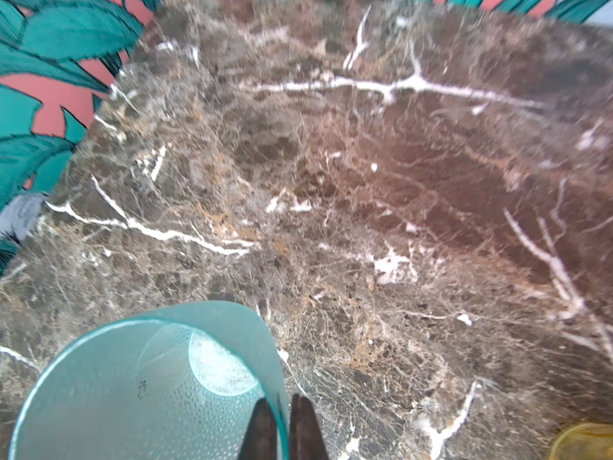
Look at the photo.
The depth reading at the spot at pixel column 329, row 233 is 270mm.
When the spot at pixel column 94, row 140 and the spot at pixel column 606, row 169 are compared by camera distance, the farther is the spot at pixel column 94, row 140.
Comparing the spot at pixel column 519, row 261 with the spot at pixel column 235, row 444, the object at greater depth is the spot at pixel column 519, row 261.
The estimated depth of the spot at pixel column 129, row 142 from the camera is 346mm.
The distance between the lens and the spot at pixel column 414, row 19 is 313mm.
